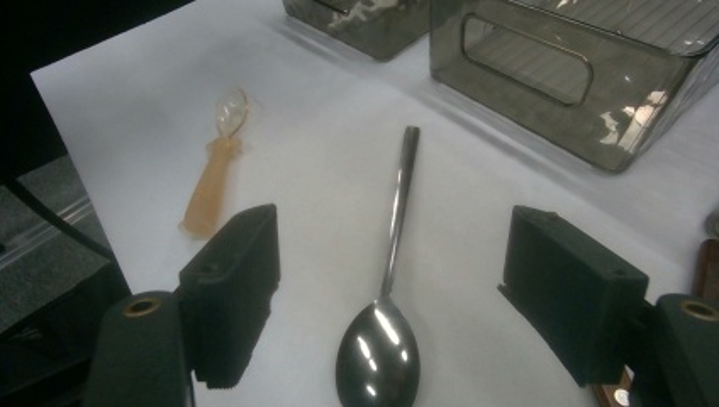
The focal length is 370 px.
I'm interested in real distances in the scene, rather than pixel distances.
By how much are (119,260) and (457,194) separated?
8.24 inches

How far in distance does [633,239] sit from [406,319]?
123 mm

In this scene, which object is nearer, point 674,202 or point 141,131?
point 674,202

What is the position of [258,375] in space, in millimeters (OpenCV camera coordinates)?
(-48, 81, 174)

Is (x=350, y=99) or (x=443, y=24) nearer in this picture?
(x=443, y=24)

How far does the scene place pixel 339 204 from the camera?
8.92 inches

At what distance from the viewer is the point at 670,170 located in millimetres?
207

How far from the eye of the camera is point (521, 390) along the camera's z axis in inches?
6.09

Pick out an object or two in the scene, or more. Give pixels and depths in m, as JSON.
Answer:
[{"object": "metal spoon", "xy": [385, 312], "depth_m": 0.168}, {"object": "small amber-handled spoon", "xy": [214, 180], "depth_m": 0.239}]

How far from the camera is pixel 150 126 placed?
301mm

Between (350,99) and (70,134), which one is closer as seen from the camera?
(350,99)

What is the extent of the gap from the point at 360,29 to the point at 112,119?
224 mm

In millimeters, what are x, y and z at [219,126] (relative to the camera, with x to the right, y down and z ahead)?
(-107, -60, 282)

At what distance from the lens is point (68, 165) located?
126.4 centimetres

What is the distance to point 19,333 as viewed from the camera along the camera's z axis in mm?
301

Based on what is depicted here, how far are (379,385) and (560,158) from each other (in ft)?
0.554

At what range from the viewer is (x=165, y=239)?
0.230 metres

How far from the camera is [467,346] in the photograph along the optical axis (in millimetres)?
168
